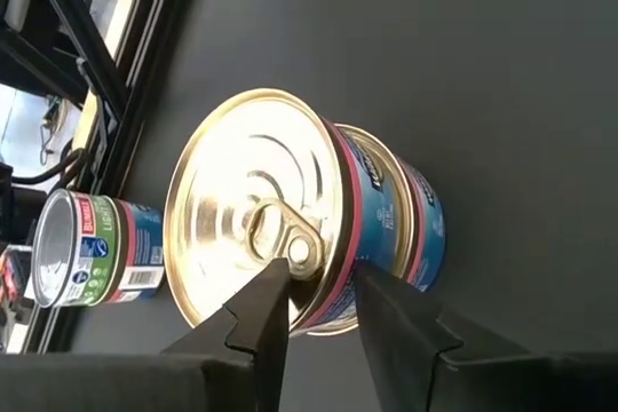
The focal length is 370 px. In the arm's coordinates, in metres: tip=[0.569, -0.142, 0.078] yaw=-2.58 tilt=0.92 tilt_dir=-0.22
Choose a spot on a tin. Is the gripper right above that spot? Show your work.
Tin: at (86, 239)
Spot straight below the gripper: (327, 274)
Offset right in the image ≈ -0.202 m
Offset up in the image ≈ 0.032 m
Image right, in the arm's axes = (cos(yaw), sin(yaw)) = (cos(-2.58), sin(-2.58)) = (-0.846, -0.533)
Image up, in the arm's axes = (-sin(yaw), cos(yaw)) = (0.533, -0.846)
Move = offset right * image right + offset up * image up = -0.202 * (-0.846, -0.533) + 0.032 * (0.533, -0.846) = (0.188, 0.081) m
Target = tip + move = (0.569, -0.142) + (0.188, 0.081) = (0.757, -0.061) m
Distance to move = sqrt(0.188^2 + 0.081^2) = 0.205 m
Lined up (within 0.02 m)? 0.205 >= 0.02, so no
